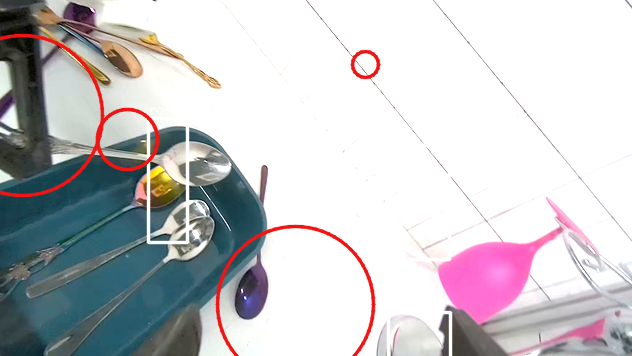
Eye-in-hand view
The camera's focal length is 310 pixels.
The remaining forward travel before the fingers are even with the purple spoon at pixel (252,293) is 186 millimetres.
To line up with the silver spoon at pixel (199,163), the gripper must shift left.
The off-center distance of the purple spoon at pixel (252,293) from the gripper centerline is 81 millimetres left.
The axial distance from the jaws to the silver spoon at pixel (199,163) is 205 millimetres.
